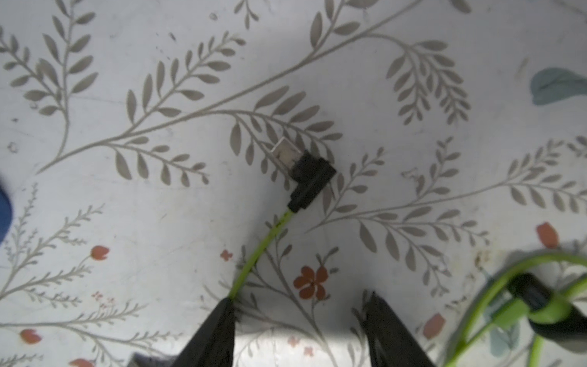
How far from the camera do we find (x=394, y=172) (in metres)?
0.089

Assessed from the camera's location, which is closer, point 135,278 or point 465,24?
point 465,24

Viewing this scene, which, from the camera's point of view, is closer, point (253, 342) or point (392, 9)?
point (392, 9)

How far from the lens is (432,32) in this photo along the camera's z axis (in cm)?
8.2

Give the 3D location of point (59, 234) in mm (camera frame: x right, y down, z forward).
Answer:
(-86, 17, 102)

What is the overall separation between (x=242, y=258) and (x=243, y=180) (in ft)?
0.088

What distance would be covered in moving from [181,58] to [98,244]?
0.232 ft

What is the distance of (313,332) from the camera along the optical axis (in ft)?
0.330

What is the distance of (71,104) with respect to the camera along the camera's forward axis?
9.4cm

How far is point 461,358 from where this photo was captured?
98mm

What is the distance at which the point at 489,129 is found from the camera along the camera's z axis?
0.085m

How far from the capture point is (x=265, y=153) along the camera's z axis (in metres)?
0.092

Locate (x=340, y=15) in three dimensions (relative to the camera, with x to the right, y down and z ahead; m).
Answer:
(0.016, -0.053, 0.083)

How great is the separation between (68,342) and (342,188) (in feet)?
0.392

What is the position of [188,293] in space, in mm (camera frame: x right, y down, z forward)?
(-39, 38, 102)

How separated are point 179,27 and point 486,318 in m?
0.146

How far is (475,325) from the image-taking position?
96mm

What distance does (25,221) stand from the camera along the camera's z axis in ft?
0.334

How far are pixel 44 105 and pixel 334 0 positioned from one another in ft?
0.351

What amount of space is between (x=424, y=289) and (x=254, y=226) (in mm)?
66
